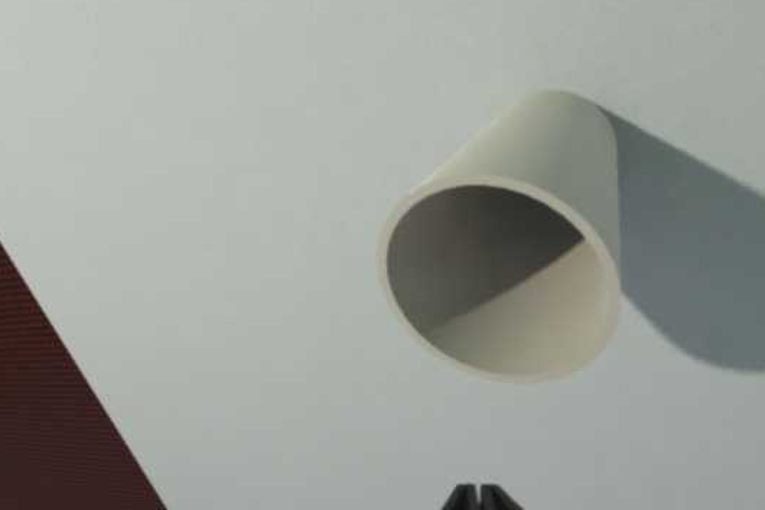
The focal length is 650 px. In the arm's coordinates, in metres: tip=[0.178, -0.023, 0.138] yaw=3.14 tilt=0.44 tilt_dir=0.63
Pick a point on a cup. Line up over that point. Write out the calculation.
Cup: pixel (511, 249)
Going straight down, the gripper lands at: (593, 145)
Gap right in the image: about -0.020 m
Gap up in the image: about -0.029 m
Image right, in the arm's axes = (cos(yaw), sin(yaw)) = (cos(3.14), sin(3.14)) = (-1.000, 0.002)
Image up, in the arm's axes = (-sin(yaw), cos(yaw)) = (-0.002, -1.000)
Move = gap right * image right + gap up * image up = -0.020 * (-1.000, 0.002) + (-0.029) * (-0.002, -1.000) = (0.020, 0.029) m
Target = tip + move = (0.178, -0.023) + (0.020, 0.029) = (0.198, 0.006) m
Distance to move = sqrt(0.020^2 + 0.029^2) = 0.035 m
Lined up already (within 0.02 m)? 0.035 >= 0.02, so no
